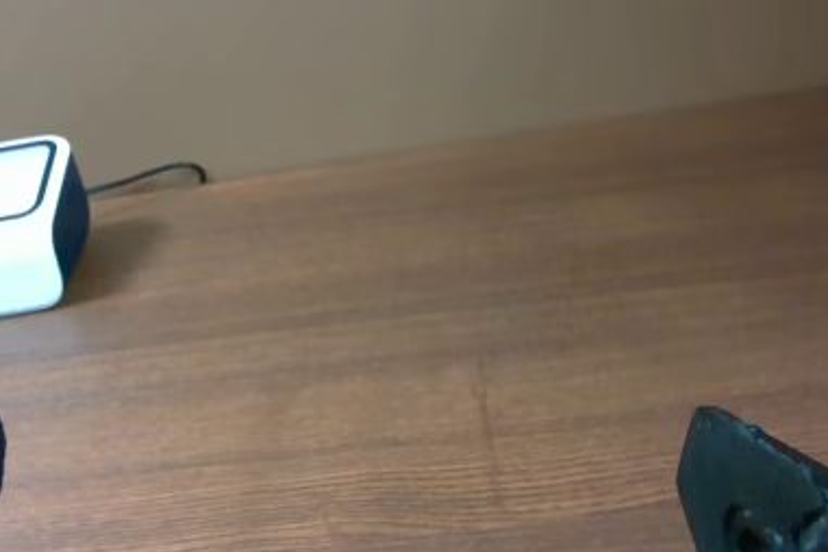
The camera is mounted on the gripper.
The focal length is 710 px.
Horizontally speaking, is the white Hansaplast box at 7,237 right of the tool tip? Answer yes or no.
no
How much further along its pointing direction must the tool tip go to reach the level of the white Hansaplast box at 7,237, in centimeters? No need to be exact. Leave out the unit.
34
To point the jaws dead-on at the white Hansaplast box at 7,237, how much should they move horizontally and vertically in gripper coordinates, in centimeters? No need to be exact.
22 left / 16 down
